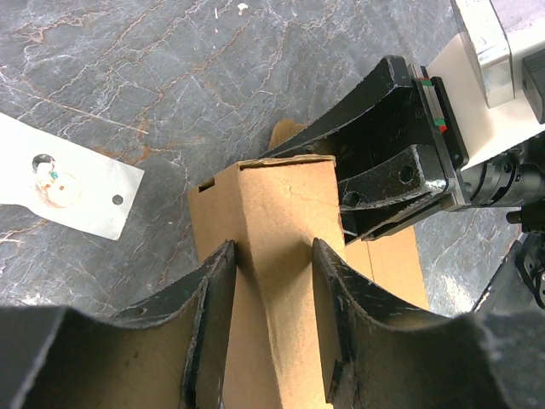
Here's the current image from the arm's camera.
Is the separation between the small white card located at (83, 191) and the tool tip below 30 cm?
yes
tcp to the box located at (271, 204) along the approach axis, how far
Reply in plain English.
Looks like 1 cm.
